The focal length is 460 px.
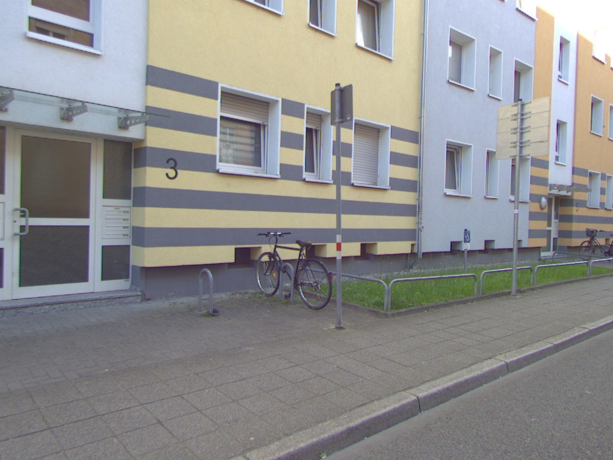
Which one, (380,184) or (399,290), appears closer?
(399,290)

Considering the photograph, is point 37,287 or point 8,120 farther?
point 37,287

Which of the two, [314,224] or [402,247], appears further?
[402,247]

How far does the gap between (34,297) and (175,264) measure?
191 centimetres

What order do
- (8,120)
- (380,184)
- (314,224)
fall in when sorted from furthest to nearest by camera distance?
(380,184)
(314,224)
(8,120)

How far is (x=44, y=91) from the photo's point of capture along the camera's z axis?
5537mm

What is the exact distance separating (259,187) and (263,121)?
1.21 m

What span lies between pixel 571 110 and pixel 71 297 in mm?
16931

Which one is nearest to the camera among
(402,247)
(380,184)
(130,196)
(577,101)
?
(130,196)

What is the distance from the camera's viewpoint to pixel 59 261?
608 cm

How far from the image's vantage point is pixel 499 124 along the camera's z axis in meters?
9.04

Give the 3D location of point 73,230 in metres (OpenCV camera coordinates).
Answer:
(-3.19, 0.01, 6.18)

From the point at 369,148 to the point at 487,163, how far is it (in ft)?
17.4

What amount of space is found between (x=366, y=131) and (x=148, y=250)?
5.63 metres

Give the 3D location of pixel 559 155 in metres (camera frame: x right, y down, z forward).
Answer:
(9.06, -2.56, 16.76)

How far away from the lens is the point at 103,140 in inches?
251

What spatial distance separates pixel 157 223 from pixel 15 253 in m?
1.81

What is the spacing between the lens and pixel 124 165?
6.70m

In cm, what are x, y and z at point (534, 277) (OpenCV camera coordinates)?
(470, 94, 968)

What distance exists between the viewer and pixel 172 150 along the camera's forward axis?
667 centimetres

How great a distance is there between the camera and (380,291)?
730cm

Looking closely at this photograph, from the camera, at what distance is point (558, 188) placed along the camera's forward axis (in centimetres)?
1604

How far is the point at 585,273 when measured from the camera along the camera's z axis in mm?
11658
